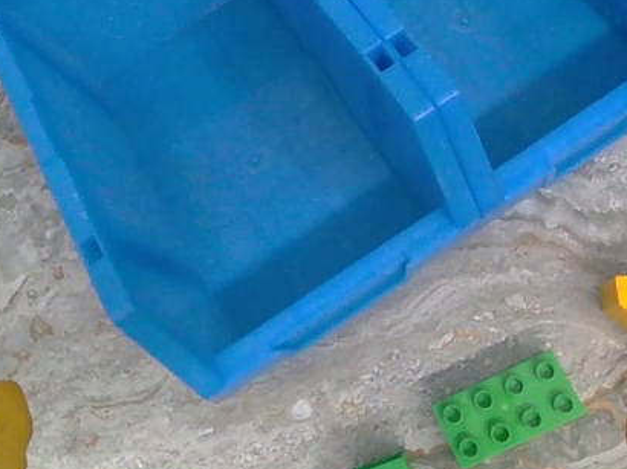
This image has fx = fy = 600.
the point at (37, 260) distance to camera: 377 mm
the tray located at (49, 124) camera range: 271 mm
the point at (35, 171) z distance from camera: 393 mm
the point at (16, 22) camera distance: 312 mm
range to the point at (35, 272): 375 mm
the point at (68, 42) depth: 346 mm
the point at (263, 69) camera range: 372 mm
